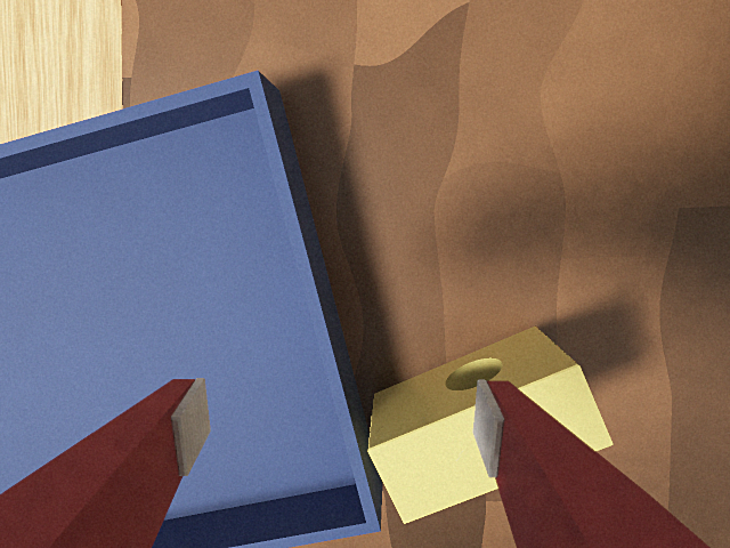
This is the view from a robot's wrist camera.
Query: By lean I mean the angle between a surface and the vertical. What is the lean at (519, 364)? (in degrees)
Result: 0 deg
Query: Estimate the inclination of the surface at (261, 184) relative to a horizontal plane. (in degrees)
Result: 0 deg
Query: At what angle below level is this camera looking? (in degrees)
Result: 80 deg
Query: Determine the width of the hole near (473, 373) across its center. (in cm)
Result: 2.3 cm
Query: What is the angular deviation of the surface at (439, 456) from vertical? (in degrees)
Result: 90 deg
